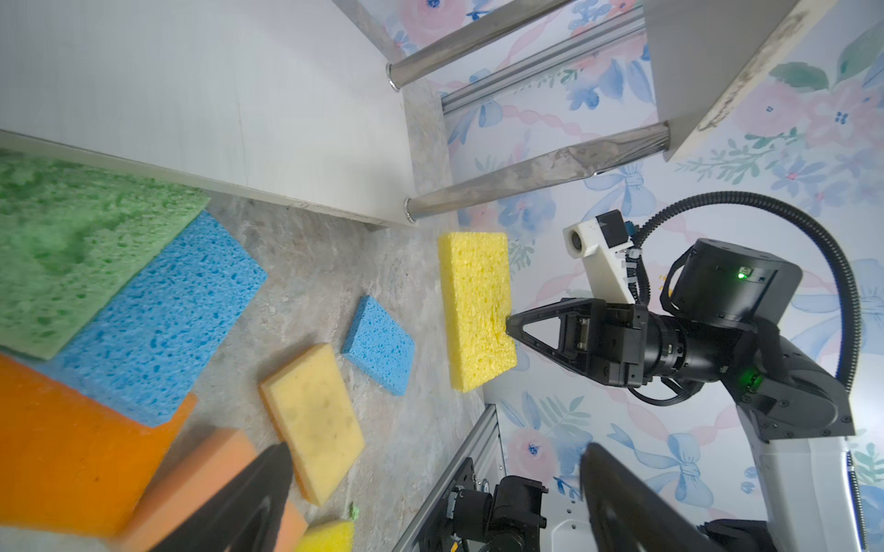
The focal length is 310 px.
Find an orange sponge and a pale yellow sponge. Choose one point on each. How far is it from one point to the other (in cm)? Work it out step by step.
Orange sponge: at (81, 458), depth ~ 15.1 cm
Pale yellow sponge: at (474, 261), depth ~ 26.4 cm
Offset in the image plane ~ 23.0 cm
Depth offset = 26.4 - 15.1 = 11.3 cm
Total distance = sqrt(offset in the image plane**2 + depth offset**2) = sqrt(23.0**2 + 11.3**2) = 25.6 cm
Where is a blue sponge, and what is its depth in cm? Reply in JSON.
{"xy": [379, 347], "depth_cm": 38.1}
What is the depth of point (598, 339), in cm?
28.4
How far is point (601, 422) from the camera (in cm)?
68.5
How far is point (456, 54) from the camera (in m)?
0.36
